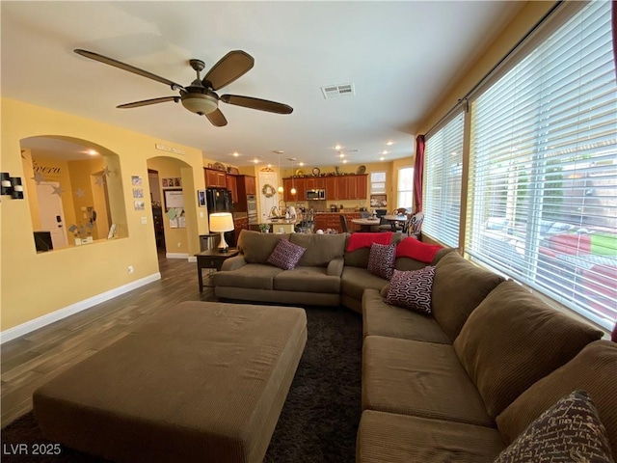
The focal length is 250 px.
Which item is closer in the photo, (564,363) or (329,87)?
(564,363)

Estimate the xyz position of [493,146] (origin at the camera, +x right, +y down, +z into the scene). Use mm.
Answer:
(1629, -753, 2180)

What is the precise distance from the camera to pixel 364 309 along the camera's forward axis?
2318mm

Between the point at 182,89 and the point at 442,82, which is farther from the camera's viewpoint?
the point at 442,82

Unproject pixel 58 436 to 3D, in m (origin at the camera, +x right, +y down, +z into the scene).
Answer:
(-1.35, 1.10, 1.33)

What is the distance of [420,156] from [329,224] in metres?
5.09

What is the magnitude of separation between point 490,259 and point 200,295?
3.77 meters

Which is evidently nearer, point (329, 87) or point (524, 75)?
point (524, 75)

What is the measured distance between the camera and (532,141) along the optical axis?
167 centimetres

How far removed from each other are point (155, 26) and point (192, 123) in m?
2.26

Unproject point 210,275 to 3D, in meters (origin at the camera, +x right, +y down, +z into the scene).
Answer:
(-1.68, 0.76, 4.25)

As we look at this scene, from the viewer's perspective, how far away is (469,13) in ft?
5.59

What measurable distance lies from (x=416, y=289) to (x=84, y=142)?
4.78m

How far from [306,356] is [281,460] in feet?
3.02

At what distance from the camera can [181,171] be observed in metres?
5.77

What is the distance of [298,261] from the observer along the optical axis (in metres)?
3.74

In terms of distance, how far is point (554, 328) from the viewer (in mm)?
1077

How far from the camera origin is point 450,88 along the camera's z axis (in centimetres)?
289

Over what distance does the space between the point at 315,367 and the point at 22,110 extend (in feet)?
14.1

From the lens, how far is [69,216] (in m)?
6.33

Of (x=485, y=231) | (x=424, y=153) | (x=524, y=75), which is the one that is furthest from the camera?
(x=424, y=153)

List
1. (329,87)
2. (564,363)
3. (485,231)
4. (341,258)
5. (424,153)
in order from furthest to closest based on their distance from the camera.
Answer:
(424,153) → (341,258) → (329,87) → (485,231) → (564,363)

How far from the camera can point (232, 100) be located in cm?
223
